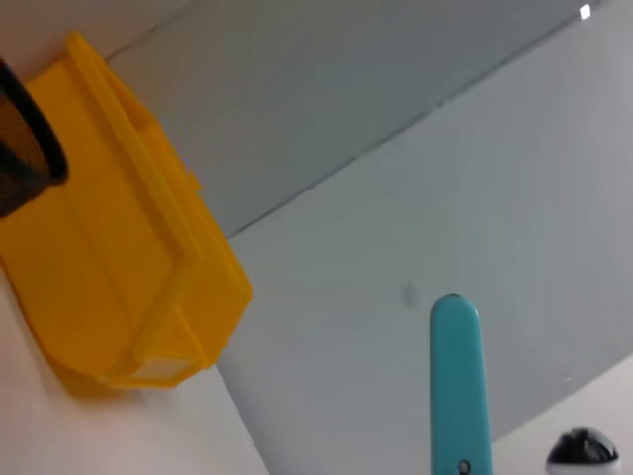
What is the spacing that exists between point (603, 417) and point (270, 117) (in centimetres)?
214.8

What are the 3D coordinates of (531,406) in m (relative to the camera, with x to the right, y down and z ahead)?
(0.272, 0.204, 0.745)

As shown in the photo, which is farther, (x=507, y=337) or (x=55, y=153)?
(x=507, y=337)

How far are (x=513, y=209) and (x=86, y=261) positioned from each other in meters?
0.58

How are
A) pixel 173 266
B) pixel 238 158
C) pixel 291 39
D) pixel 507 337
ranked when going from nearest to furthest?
pixel 173 266, pixel 291 39, pixel 238 158, pixel 507 337

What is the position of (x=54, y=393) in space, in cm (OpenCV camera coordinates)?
(-15.4, 9.3, 36.8)

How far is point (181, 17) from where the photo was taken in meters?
0.45

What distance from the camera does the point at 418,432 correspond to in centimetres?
75.4

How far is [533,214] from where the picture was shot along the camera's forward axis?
0.79 meters

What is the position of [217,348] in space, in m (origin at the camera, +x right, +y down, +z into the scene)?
(-0.074, 0.087, 0.484)

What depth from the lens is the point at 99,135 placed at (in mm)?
396

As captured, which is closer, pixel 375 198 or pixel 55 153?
pixel 55 153

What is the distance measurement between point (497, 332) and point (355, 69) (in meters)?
0.38

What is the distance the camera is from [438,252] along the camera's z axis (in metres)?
0.80

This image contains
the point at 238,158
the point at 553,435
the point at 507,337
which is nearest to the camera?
the point at 238,158

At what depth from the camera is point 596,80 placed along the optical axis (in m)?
0.81

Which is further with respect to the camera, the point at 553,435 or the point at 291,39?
the point at 553,435

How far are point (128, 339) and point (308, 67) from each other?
34.4 cm

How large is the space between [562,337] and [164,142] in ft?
1.76

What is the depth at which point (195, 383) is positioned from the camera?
0.65 m

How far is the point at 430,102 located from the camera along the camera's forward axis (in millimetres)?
809

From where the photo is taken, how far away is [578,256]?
0.77m

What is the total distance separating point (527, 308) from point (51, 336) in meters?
0.59
